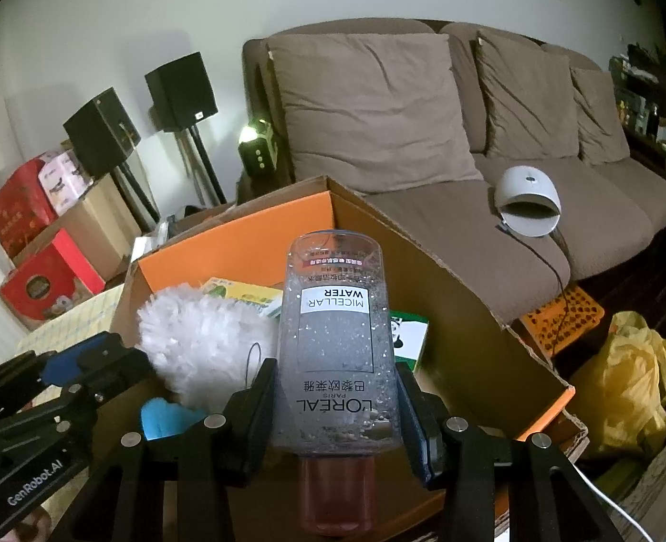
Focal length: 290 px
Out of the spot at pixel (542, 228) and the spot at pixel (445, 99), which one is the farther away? spot at pixel (445, 99)
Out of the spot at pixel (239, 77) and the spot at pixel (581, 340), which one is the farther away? spot at pixel (239, 77)
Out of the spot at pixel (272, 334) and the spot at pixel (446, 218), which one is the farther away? spot at pixel (446, 218)
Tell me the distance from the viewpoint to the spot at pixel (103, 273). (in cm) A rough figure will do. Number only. 68
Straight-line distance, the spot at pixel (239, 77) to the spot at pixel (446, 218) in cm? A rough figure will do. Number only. 82
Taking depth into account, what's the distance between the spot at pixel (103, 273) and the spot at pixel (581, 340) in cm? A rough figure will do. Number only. 144
